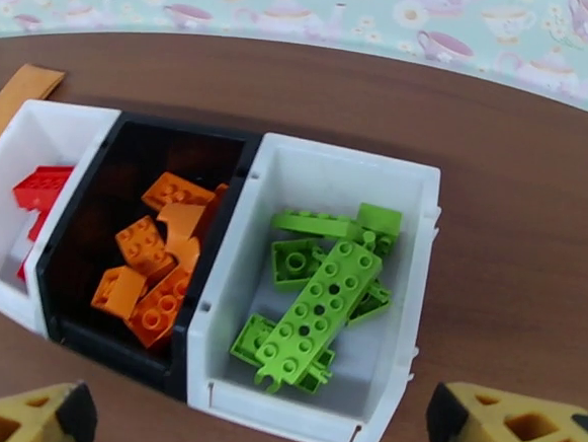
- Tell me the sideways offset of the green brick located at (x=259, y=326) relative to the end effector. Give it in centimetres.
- 1.1 centimetres to the left
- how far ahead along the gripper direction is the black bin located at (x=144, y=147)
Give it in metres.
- 0.257 metres
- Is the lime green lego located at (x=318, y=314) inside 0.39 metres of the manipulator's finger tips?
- Yes
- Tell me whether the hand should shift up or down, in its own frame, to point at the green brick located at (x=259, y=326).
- Down
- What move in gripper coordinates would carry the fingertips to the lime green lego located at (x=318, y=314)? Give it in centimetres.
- 2.7 centimetres to the right, then 9.6 centimetres down, then 14.1 centimetres forward
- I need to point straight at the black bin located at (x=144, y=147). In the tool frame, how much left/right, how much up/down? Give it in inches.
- 4.1 inches to the left, then 1.1 inches down
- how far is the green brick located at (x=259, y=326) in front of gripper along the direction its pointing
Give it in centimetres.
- 15.4 centimetres
